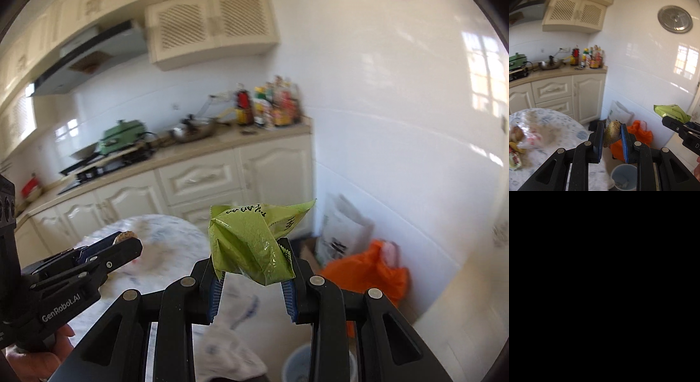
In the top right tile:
Q1. depth of the white paper bag at (618, 112)
No need to be exact.
A1. Approx. 84 centimeters

Q2. depth of the blue-patterned cloth at (555, 132)
No need to be exact.
A2. Approx. 28 centimeters

Q3. depth of the orange bag at (642, 135)
No need to be exact.
A3. Approx. 67 centimeters

Q4. depth of the small grey-blue bin at (624, 175)
No need to be exact.
A4. Approx. 60 centimeters

Q5. depth of pixel (546, 155)
No need to be exact.
A5. Approx. 19 centimeters

Q6. depth of the green wrapper at (672, 112)
No need to be exact.
A6. Approx. 13 centimeters

